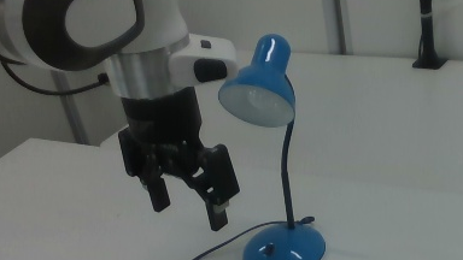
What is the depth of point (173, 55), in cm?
70.6
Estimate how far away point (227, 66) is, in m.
0.729
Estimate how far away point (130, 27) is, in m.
0.647
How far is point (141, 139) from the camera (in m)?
0.755
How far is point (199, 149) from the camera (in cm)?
77.1
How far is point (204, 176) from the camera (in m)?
0.792
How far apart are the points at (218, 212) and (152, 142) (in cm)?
10.5
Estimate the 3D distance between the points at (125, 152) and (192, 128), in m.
0.114
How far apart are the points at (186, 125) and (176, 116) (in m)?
0.017
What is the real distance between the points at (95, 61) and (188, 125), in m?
0.134
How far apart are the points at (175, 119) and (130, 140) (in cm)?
10.1
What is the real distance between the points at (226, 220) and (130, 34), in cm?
23.9
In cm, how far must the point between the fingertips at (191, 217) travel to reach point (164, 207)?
4.4
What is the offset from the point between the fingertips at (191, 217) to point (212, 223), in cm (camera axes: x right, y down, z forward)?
3.2, 0.6, -3.9
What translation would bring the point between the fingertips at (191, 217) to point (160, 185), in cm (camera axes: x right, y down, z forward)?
-3.7, -3.7, 0.9
